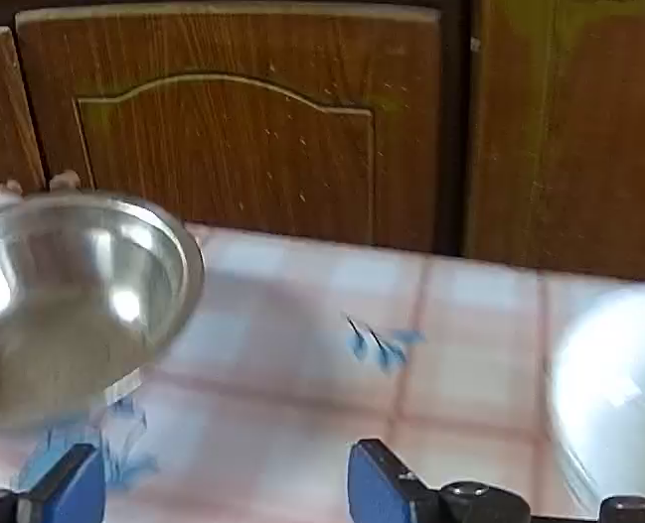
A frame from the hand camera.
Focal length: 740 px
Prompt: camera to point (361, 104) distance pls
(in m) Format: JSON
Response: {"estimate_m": 0.560}

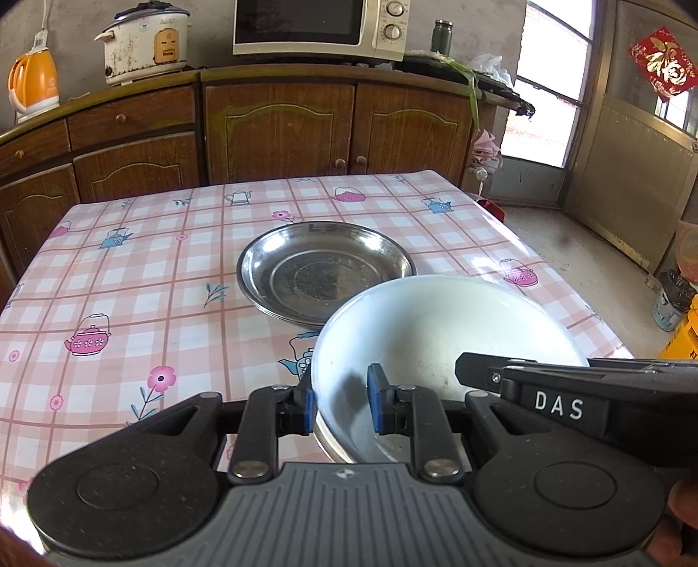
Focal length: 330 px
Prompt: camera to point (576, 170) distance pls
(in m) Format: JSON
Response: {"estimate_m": 1.694}

